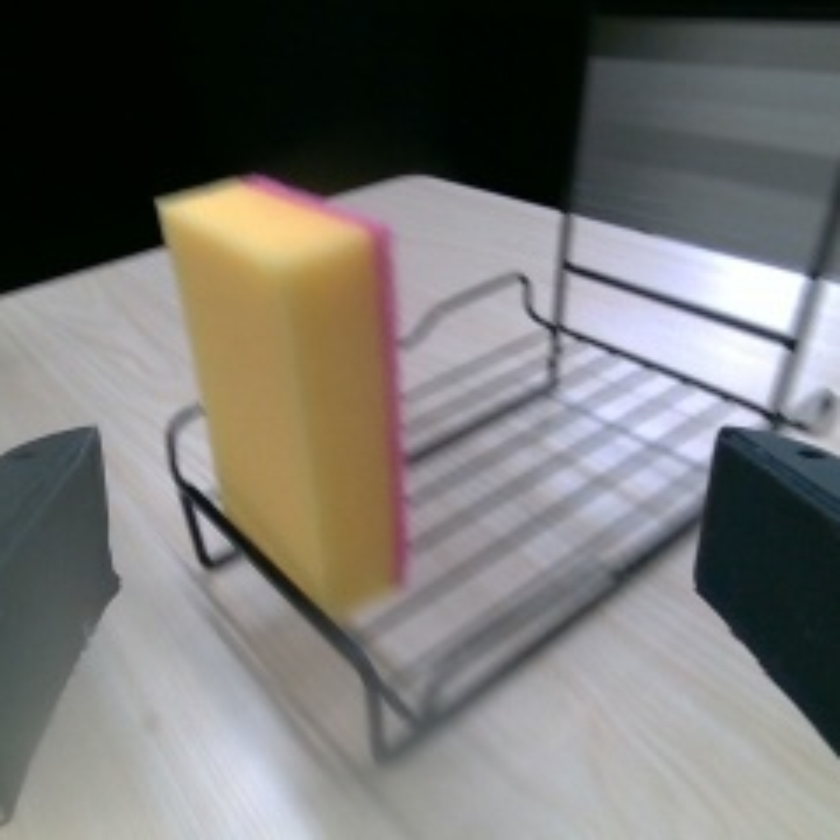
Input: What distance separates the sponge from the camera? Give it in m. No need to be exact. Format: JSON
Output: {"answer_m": 0.16}
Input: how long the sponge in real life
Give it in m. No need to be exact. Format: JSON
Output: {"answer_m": 0.12}
